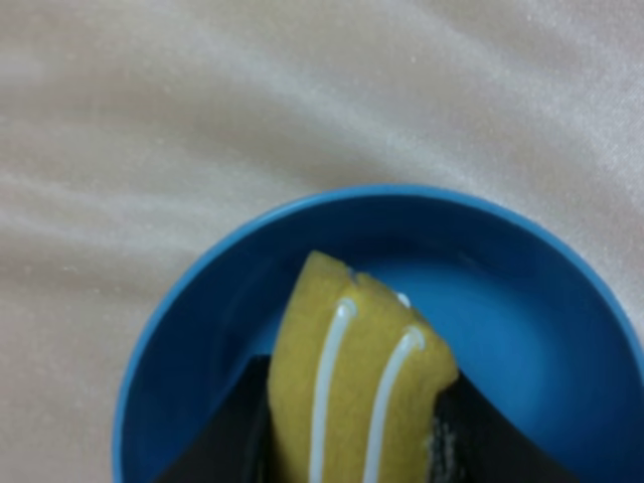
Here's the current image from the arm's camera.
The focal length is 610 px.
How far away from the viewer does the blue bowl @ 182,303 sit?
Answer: It's 5.4 in away.
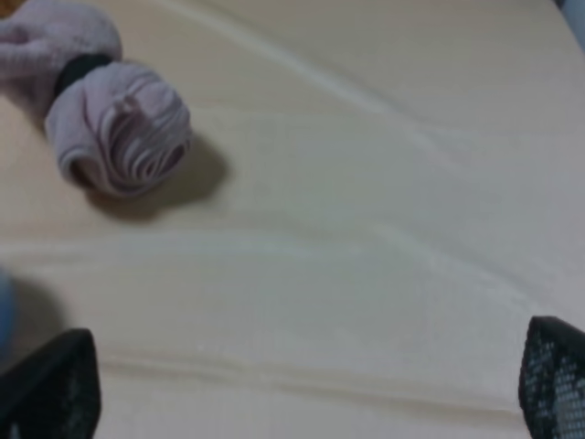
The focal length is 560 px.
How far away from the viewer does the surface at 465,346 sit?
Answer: It's 15.6 in away.
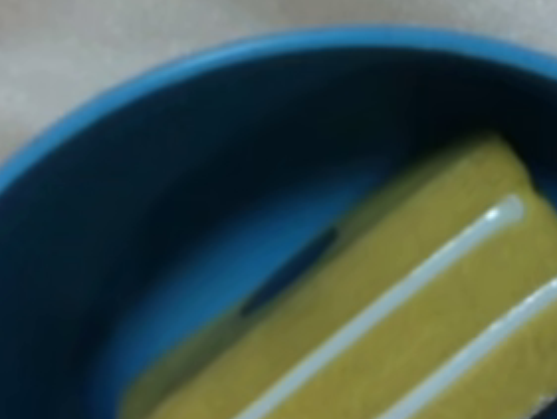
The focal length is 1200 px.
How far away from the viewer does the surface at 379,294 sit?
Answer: It's 5.9 in away.
